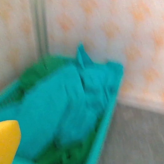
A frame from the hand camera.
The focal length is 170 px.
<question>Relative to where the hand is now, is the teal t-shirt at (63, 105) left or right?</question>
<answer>left</answer>
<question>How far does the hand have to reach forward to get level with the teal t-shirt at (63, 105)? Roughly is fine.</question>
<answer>20 cm</answer>
